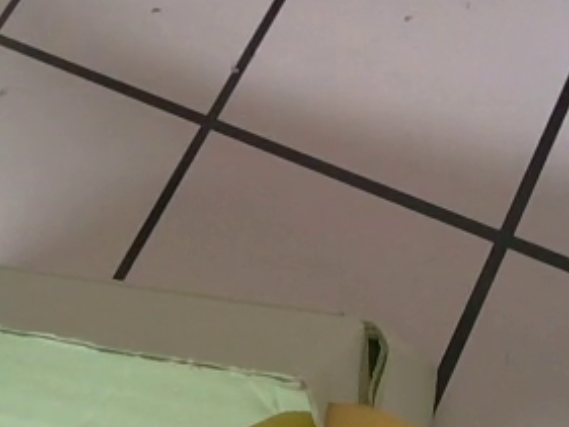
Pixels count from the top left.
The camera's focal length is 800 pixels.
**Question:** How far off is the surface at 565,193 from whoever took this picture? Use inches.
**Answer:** 8.7 in

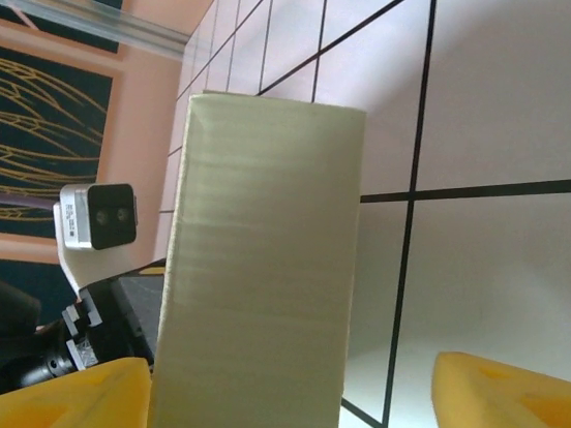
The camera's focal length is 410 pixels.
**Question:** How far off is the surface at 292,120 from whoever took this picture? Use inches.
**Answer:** 3.3 in

